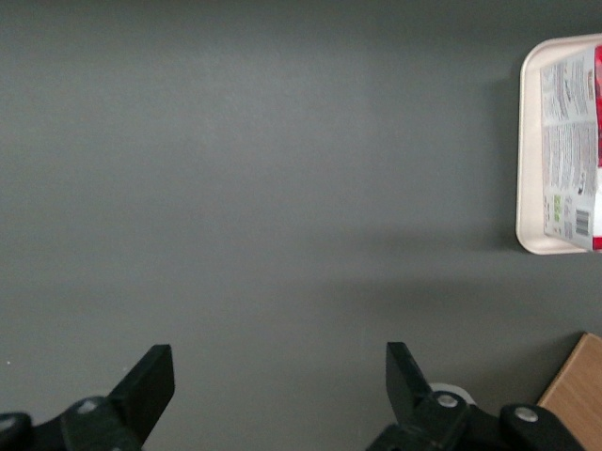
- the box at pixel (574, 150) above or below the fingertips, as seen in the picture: above
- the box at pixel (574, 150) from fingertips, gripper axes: 32.5 centimeters right, 10.0 centimeters up and 27.3 centimeters forward
